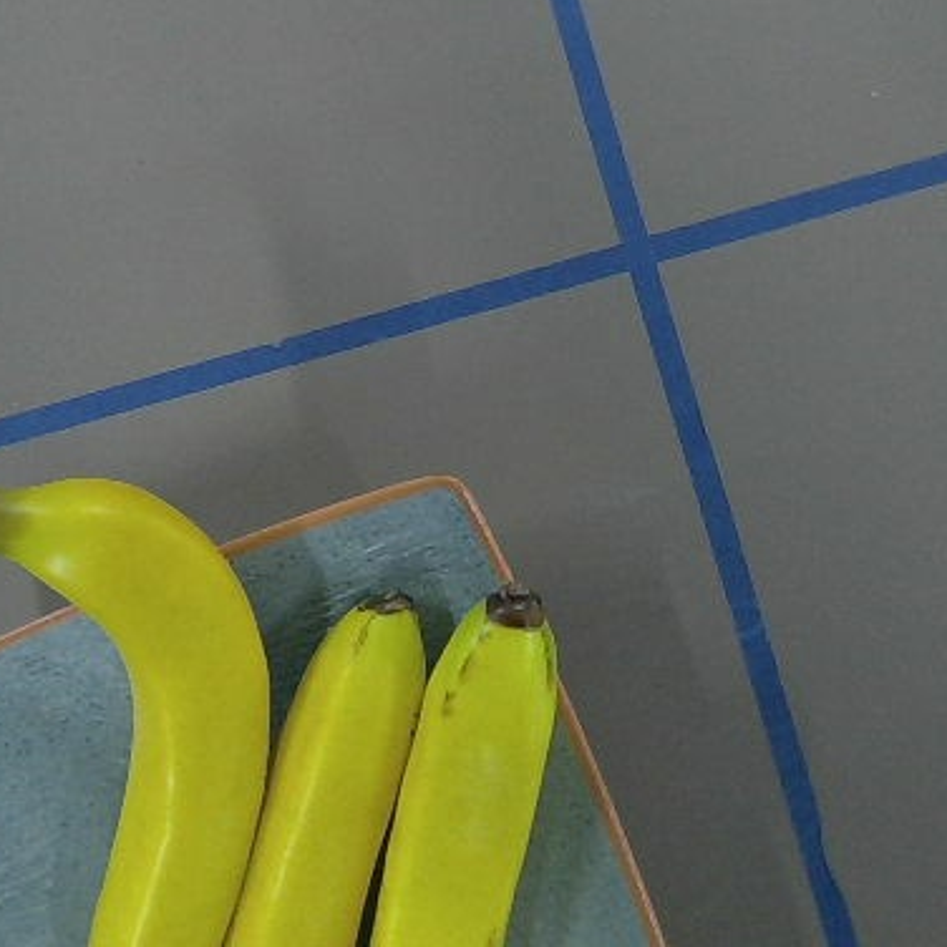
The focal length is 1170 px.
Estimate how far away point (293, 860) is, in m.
0.347
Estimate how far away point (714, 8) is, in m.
0.424
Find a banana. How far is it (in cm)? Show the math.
Position in the image: (348, 726)
Edge pixels: (276, 759), (396, 791)
Size in pixels = sqrt((396 - 276)**2 + (791 - 759)**2) = 124 px
Physical size ~ 3.7 cm
Distance = focal length * physical size / size in pixels = 1170 * 3.7 / 124 = 34.9 cm
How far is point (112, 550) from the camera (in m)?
0.316
